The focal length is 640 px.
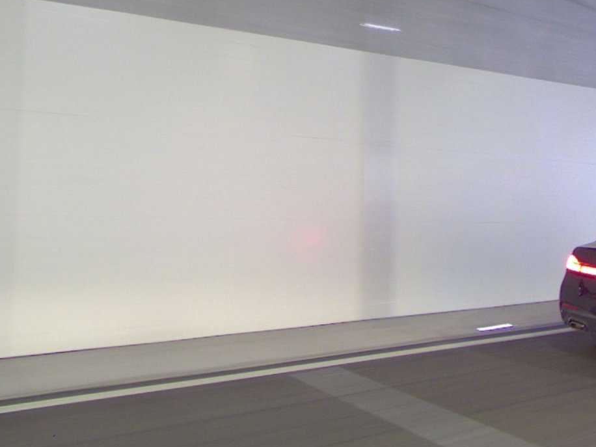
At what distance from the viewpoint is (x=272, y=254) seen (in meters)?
6.85

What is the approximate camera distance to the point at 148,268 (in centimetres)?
600

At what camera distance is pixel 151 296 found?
239 inches

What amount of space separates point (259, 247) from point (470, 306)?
3344 mm

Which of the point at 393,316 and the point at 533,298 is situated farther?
the point at 393,316

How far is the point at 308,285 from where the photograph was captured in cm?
716

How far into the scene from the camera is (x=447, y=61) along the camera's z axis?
330 inches

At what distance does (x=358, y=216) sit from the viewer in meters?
7.55

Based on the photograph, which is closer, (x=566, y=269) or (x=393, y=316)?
(x=566, y=269)

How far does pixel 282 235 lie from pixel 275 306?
28.7 inches

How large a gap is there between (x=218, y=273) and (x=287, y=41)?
2.50 meters

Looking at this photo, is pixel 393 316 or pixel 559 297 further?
pixel 393 316

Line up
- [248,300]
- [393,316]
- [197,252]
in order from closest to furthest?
[197,252], [248,300], [393,316]

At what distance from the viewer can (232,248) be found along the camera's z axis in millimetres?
6544

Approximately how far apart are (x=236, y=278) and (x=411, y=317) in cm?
237

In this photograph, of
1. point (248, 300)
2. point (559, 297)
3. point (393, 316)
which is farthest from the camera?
point (393, 316)

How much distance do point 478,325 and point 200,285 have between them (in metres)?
3.15

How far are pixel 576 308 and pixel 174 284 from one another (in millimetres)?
3461

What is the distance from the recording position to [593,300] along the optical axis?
5308 millimetres

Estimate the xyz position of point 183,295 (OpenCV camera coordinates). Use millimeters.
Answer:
(-1136, 679, 6241)

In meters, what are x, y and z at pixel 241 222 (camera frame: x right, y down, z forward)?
(-0.59, -0.01, 6.61)

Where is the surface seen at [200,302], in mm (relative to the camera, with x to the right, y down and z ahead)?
(-981, 755, 6340)

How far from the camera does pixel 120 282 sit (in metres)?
5.84
